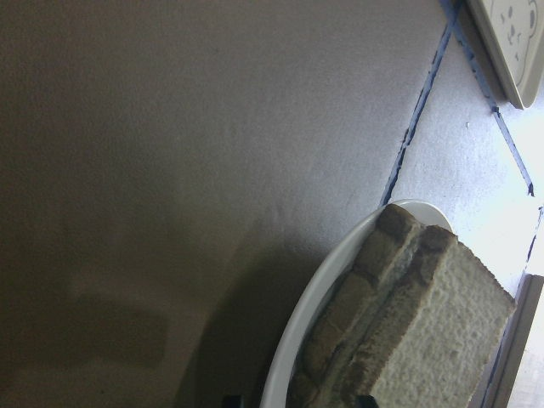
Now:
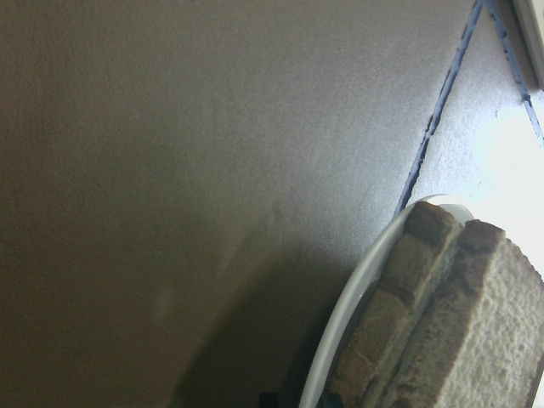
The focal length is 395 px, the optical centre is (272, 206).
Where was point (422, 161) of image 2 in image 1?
[399, 167]
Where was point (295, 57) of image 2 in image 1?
[293, 87]
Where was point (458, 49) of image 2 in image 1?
[429, 72]
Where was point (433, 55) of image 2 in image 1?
[408, 79]
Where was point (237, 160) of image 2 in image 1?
[249, 169]
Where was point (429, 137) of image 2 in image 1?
[406, 147]
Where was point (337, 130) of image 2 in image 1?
[327, 143]
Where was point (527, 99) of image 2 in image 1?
[496, 111]
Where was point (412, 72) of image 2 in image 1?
[389, 94]
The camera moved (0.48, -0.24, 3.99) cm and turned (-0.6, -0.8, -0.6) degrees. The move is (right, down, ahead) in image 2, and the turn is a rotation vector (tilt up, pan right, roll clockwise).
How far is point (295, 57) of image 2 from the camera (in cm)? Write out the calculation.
Match in image 1: (293, 87)
Lens distortion: small
Without the rotation = (293, 87) rotated by (0.6, 0.8, 0.6) degrees = (300, 83)
Parallax in y = 83 - 57 = 26 px
Pixels from centre = 83 - 206 = -123 px
Depth = (focal length × move down - pixels from centre × move ahead) / parallax = (395 × (-0.24) - (-123) × 3.99) / 26 = (-94.8 - (-490.77)) / 26 = 395.97 / 26 = 15.2 cm
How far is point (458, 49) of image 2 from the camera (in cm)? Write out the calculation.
Match in image 1: (429, 72)
Lens distortion: small
Without the rotation = (429, 72) rotated by (0.6, 0.8, 0.6) degrees = (437, 68)
Parallax in x = 437 - 458 = -21 px
Pixels from centre = 437 - 272 = 165 px
Depth = (focal length × move right - pixels from centre × move ahead) / parallax = (395 × 0.48 - 165 × 3.99) / (-21) = (189.6 - 658.35) / (-21) = -468.75 / (-21) = 22.3 cm
